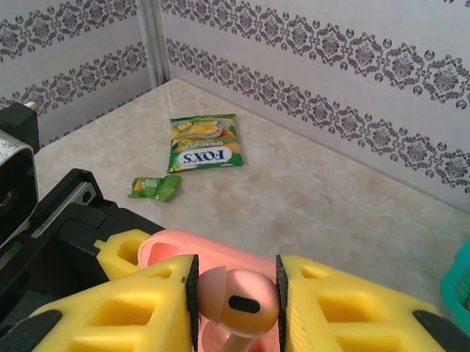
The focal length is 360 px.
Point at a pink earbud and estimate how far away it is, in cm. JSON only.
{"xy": [235, 298], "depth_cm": 8.4}
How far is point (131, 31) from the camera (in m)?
0.829
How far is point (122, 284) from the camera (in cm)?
7.3
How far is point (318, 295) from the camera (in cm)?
6.9
